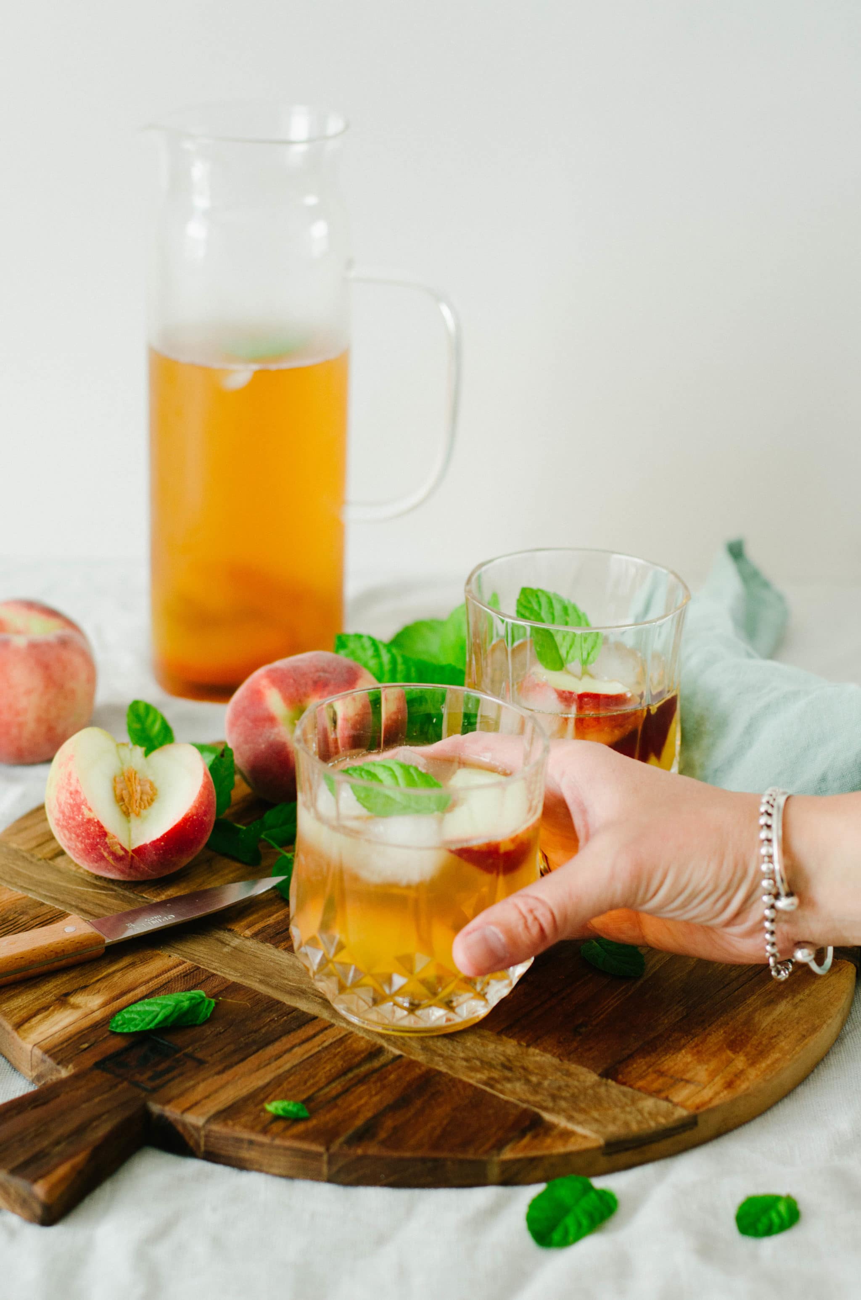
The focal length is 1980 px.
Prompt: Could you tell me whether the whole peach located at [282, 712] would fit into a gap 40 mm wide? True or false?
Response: false

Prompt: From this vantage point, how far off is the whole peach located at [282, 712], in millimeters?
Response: 769 mm

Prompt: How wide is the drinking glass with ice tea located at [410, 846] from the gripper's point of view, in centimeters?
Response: 7.6 cm

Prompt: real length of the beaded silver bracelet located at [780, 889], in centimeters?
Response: 5.9 cm

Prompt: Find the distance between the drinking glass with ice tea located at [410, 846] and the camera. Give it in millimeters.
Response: 601 mm

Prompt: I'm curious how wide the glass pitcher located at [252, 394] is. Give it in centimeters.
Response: 12.8 cm

